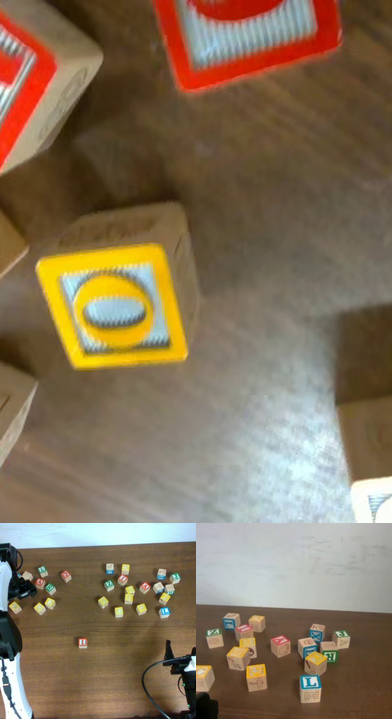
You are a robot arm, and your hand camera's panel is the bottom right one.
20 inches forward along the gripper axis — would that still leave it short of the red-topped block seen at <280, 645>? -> No.
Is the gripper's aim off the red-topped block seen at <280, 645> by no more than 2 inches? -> No.
